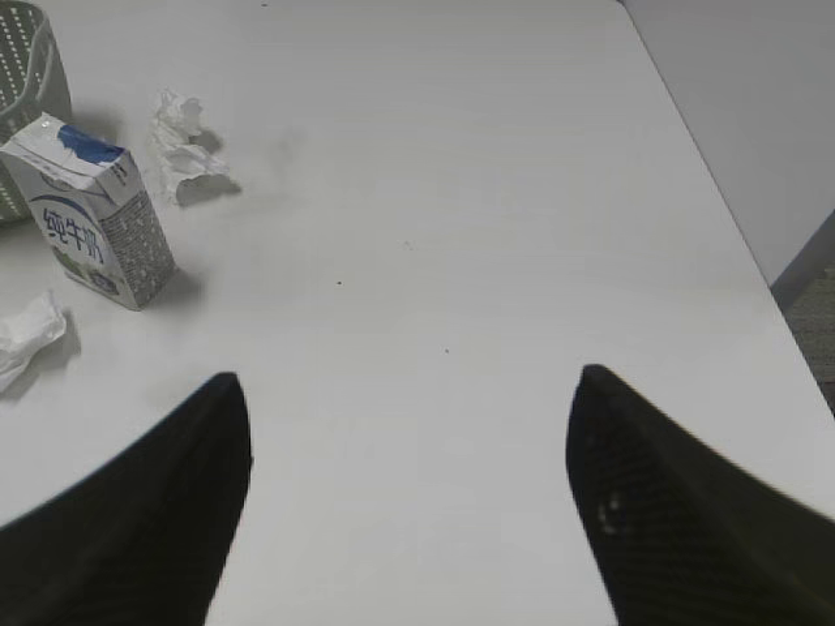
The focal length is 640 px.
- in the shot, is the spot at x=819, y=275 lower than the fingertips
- No.
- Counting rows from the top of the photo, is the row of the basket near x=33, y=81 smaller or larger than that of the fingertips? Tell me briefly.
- The row number is smaller for the basket near x=33, y=81.
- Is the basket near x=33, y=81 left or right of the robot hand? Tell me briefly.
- Hmm, left.
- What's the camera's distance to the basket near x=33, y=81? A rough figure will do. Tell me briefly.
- About 43 centimetres.
